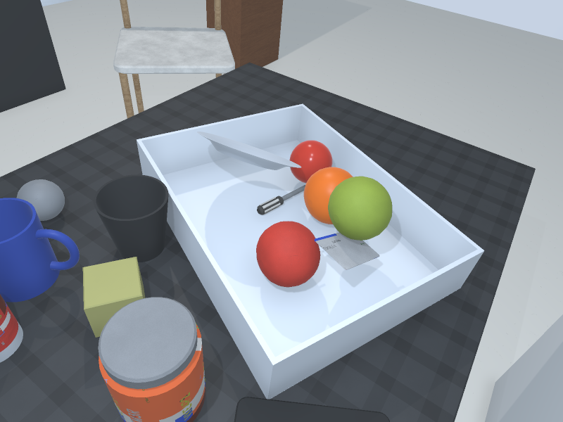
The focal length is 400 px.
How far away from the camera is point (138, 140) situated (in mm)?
593

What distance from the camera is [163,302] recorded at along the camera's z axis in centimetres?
34.3

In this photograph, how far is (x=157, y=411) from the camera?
32.5 centimetres

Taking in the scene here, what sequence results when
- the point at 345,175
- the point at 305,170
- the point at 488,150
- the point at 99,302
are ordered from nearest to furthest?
1. the point at 99,302
2. the point at 345,175
3. the point at 305,170
4. the point at 488,150

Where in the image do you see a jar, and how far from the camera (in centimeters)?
[153, 361], 30.4 centimeters

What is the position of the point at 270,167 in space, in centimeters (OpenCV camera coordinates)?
(-1.5, -6.1, 54.9)

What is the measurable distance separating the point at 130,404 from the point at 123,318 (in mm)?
66

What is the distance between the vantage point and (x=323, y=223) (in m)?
0.601

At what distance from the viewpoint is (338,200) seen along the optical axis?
1.583 ft

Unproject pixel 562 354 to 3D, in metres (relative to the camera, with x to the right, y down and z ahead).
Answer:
(0.573, 0.292, 0.814)

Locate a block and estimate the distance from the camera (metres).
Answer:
(110, 290), 0.418 metres

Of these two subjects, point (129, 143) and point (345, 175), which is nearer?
point (345, 175)

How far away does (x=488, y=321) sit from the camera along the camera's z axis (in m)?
1.303

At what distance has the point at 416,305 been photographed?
18.75 inches

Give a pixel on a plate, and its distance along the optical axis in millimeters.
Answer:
[248,150], 636 millimeters

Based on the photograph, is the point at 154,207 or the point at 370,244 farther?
the point at 370,244

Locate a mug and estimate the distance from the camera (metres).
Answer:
(28, 252), 0.432 metres

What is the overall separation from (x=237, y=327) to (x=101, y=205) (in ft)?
0.745

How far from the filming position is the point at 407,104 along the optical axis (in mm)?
2424

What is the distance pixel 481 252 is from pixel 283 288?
0.805ft

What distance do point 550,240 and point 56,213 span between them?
177.2 cm
